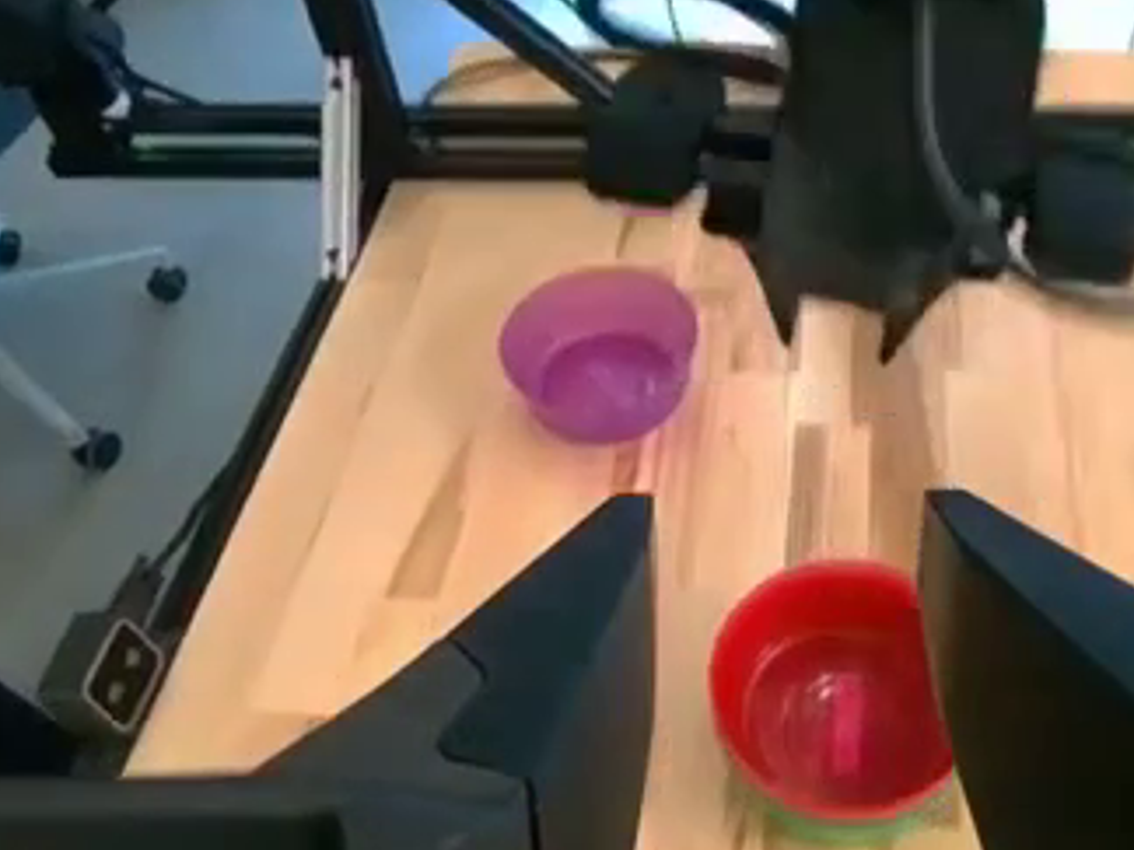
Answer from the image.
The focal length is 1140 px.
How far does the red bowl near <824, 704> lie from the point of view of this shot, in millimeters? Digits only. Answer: 522
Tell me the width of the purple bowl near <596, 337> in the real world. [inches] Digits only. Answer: 4.6
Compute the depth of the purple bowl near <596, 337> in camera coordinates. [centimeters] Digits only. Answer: 73.4
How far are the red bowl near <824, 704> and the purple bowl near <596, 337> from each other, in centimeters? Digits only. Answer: 29.9
